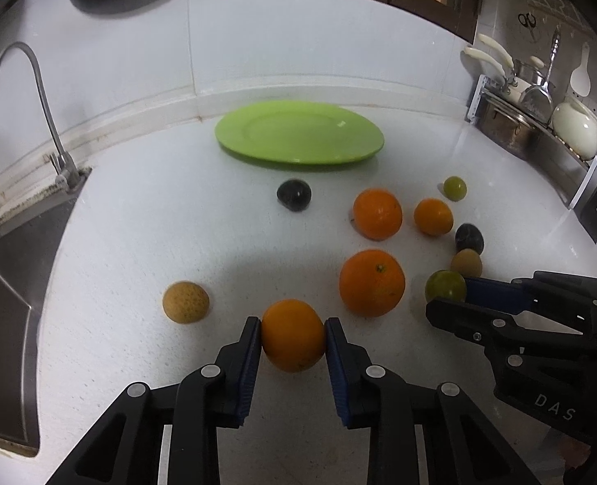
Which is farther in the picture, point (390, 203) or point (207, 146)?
point (207, 146)

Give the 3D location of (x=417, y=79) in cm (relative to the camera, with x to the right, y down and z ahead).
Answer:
(27.8, -38.8, 45.5)

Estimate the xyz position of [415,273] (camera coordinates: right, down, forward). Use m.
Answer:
(0.089, 0.022, 0.176)

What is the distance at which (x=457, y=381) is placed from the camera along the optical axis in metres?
0.119

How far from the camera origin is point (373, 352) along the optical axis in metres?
0.134

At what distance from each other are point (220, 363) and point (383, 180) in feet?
0.799

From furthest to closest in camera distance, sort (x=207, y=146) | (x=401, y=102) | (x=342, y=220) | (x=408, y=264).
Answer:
(x=401, y=102)
(x=207, y=146)
(x=342, y=220)
(x=408, y=264)

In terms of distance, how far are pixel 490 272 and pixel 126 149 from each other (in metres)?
0.485

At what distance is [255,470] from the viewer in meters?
0.085

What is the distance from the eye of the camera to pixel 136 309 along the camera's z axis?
5.53 inches

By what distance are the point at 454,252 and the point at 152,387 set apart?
250 millimetres

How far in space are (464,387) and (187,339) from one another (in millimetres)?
177

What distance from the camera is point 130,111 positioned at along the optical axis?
30.8 centimetres

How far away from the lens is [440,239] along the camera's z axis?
0.204 m

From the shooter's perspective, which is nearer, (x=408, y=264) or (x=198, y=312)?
(x=198, y=312)

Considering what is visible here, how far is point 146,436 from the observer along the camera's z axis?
0.045m

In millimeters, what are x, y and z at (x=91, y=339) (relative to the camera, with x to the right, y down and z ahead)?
(-142, 63, 120)

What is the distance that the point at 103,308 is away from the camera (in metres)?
0.137

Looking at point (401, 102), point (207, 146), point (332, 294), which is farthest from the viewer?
point (401, 102)

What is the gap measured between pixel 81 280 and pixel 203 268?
0.114 metres

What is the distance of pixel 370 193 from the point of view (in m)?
0.181

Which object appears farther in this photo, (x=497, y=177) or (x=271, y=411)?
(x=497, y=177)

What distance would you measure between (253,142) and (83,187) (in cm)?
24.0
